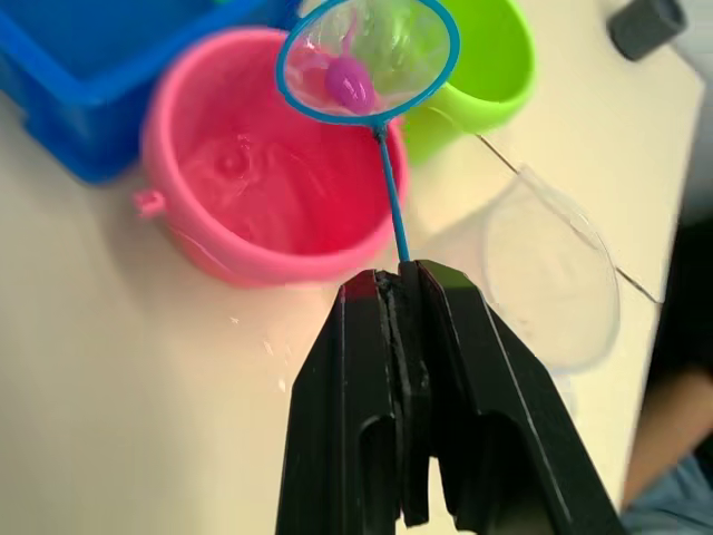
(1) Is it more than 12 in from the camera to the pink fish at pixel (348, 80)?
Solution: nope
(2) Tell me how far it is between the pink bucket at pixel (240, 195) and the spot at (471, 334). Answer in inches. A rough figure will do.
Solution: 8
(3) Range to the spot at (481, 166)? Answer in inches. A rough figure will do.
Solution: 14
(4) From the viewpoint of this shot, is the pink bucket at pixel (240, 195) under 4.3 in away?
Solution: nope
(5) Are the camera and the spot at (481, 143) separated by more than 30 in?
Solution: nope
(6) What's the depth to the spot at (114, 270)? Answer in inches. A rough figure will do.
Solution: 9
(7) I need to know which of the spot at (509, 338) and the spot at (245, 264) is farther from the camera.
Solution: spot at (245, 264)
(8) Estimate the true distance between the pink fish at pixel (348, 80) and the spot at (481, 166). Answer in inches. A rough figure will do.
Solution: 8
